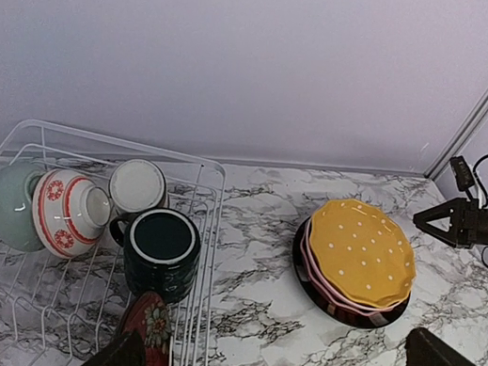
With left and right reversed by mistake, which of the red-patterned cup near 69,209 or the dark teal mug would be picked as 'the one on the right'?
The red-patterned cup
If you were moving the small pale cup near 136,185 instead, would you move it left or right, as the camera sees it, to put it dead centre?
Right
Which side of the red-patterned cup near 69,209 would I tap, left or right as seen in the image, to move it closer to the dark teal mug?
Left
